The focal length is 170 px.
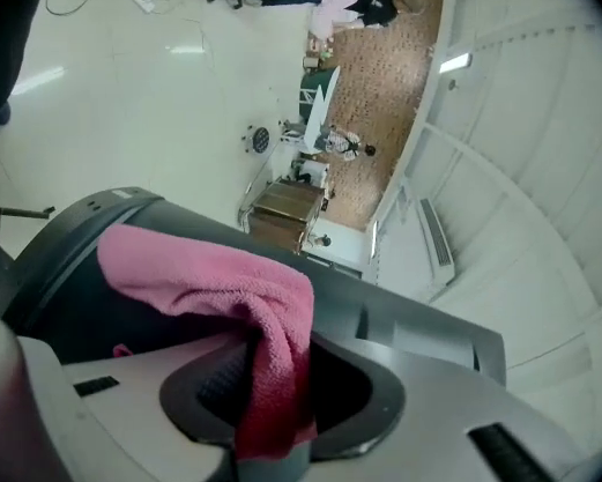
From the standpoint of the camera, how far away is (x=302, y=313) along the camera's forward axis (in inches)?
3.57

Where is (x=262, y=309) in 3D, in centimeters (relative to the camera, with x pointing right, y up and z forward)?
(-1.9, -3.5, 8.4)

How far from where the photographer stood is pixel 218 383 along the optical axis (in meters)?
0.06

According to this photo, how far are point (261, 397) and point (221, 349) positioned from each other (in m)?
0.03

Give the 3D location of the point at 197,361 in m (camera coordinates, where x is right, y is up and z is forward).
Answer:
(-0.042, -0.050, 0.056)

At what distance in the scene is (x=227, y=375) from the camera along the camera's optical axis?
62mm

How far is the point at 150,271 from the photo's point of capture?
8.3 cm

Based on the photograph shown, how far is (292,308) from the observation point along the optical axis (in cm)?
9.1

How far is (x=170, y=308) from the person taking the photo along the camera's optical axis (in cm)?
8.4

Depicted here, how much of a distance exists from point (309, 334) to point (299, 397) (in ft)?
0.11

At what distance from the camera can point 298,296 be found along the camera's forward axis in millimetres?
96

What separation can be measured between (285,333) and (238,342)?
24 mm

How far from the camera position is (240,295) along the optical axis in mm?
85

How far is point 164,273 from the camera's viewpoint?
0.273 feet

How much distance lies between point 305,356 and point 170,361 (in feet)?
0.21

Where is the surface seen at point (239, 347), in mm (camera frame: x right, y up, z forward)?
(-28, -50, 72)
